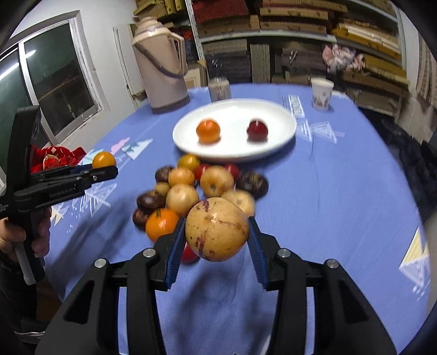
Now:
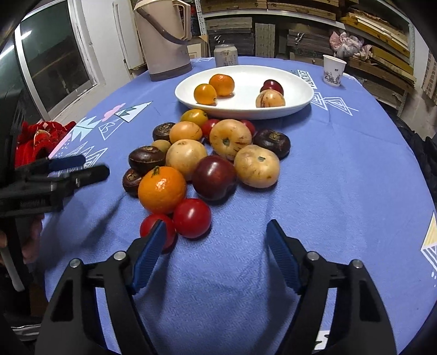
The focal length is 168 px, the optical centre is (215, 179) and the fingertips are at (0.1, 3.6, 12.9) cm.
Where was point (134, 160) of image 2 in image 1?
[141, 204]
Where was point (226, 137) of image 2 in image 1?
[213, 183]
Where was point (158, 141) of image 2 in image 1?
[159, 183]
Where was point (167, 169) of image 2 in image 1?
[167, 212]
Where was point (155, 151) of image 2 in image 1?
[157, 196]
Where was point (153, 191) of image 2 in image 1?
[156, 229]
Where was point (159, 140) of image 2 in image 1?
[160, 183]
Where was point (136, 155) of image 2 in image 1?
[143, 200]
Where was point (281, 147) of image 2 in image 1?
[259, 189]
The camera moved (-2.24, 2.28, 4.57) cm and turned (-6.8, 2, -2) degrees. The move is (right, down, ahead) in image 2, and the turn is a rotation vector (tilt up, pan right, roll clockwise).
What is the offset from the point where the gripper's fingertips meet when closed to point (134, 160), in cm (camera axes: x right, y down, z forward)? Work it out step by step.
In image 1: (141, 204)
Lens distortion: too large to triangulate
Estimated depth ~ 15.8 cm
Right of the camera ~ -8.4 cm
Down from the camera ~ -2.0 cm
From the fingertips = (right, down, depth) - fingertips = (-8.4, -2.0, 15.8) - (0.1, 3.6, 12.9) = (-8.5, -5.6, 2.9) cm
Would closing now pinch that exact spot? no
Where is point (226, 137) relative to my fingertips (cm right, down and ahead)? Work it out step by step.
In image 1: (213, 183)
Lens distortion: small
Corrected for the turn = (213, 183) rotated by (6.8, -2, 2) degrees = (207, 163)
Shift in y = 163 - 137 = 26 px
Pixels from centre = 163 - 179 = -16 px
Depth = (focal length * move down - pixels from centre * move ahead) / shift = (168 * 2.28 - (-16) * 4.57) / 26 = (383.04 - (-73.12)) / 26 = 456.16 / 26 = 17.5 cm
Right of the camera = (x - centre x) * depth / focal length = (226 - 215) * 17.5 / 168 = 1.1 cm
Down from the camera = (y - centre y) * depth / focal length = (137 - 179) * 17.5 / 168 = -4.4 cm
From the fingertips = (right, down, depth) - fingertips = (1.1, -4.4, 17.5) - (0.1, 3.6, 12.9) = (1.0, -8.0, 4.6) cm
Would closing now pinch that exact spot? no
